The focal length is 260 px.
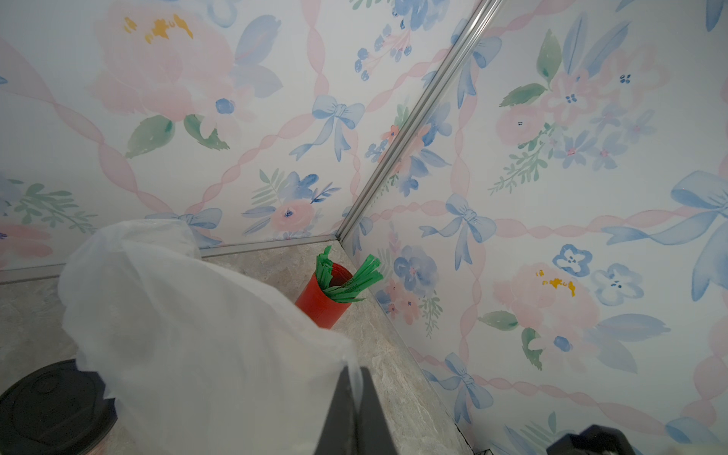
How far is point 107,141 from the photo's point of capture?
1.250ft

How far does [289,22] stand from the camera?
41.6cm

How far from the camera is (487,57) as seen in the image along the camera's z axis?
623 mm

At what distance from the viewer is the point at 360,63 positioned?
53.9cm

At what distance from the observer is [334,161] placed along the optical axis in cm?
69.3

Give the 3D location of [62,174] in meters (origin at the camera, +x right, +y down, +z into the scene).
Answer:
(-0.451, -0.074, 0.374)

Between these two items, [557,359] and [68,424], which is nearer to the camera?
[68,424]

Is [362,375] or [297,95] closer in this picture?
[362,375]

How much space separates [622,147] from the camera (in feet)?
1.565

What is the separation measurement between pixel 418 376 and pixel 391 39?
0.774 metres

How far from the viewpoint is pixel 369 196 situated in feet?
2.847

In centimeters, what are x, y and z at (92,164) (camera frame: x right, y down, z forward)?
(-42.0, -9.2, 38.8)

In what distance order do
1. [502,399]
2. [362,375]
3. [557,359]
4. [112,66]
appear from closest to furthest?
[362,375] → [112,66] → [557,359] → [502,399]

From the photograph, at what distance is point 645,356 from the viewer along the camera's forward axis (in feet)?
1.538

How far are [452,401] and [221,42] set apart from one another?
92.3 centimetres

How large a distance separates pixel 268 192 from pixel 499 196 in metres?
0.560

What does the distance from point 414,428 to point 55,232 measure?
2.582 ft

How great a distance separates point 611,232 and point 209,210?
0.818 metres

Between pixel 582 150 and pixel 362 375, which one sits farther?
pixel 582 150

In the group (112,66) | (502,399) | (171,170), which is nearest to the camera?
(112,66)

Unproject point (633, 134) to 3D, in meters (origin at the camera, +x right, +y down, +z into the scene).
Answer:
(0.478, -0.155, 0.466)

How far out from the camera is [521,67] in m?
0.577

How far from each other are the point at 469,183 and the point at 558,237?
22.2 cm
